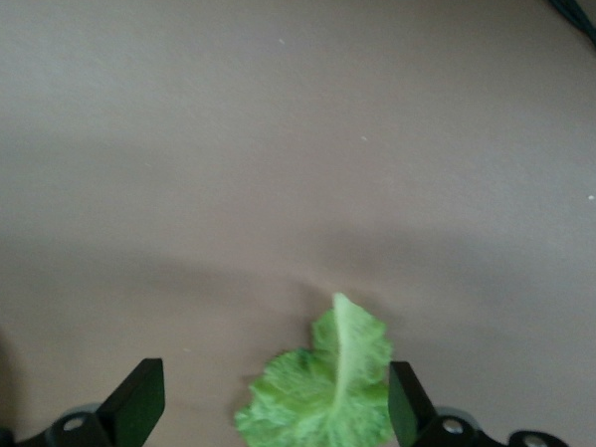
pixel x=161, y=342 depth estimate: 28.1 centimetres
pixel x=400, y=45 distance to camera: 25.1 centimetres
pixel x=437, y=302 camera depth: 27.7 centimetres
